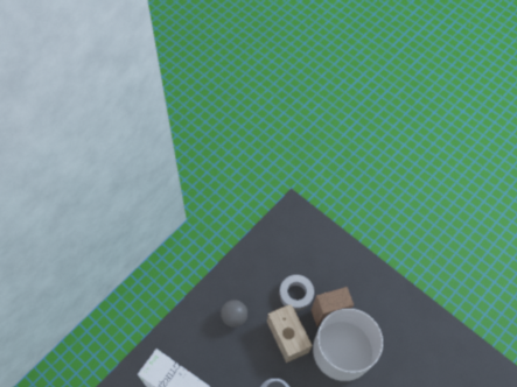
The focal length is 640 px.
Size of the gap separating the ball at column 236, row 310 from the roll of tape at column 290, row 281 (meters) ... 0.060 metres
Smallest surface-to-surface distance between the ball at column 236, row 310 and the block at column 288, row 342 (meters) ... 0.032 metres
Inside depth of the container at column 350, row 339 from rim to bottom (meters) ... 0.072 metres
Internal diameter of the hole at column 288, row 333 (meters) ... 0.020 metres
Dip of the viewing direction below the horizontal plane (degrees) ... 64 degrees
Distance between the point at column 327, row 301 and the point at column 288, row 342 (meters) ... 0.086 metres
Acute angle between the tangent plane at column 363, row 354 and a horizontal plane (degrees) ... 0 degrees
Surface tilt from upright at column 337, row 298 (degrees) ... 90 degrees
